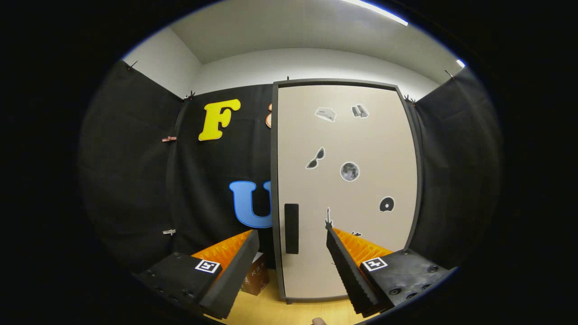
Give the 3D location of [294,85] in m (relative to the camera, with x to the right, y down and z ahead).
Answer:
(0.004, -0.258, 0.344)

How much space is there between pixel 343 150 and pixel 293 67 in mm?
1046

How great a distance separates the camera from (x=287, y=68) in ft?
2.937

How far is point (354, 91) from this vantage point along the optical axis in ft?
1.032

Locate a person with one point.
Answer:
[319,321]

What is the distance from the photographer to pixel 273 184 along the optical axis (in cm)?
31.5

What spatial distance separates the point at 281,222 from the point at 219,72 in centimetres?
137.2

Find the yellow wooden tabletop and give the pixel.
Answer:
(280, 311)

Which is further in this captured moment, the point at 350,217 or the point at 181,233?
the point at 181,233

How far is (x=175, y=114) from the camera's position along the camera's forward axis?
75.4 cm

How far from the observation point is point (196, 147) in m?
0.770

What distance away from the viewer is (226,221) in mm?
752

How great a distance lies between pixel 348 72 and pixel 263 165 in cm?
108.8

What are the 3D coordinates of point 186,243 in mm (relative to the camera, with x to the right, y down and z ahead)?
(-745, 598, 698)

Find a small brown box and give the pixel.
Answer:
(256, 279)

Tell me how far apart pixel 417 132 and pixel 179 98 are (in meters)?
1.853

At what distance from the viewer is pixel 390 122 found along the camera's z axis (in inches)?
11.46

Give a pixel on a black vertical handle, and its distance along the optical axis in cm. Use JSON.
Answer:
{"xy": [291, 228], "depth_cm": 30.3}

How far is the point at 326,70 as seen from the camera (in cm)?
90.0

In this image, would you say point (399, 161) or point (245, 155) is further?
point (245, 155)

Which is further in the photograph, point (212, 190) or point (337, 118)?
point (212, 190)
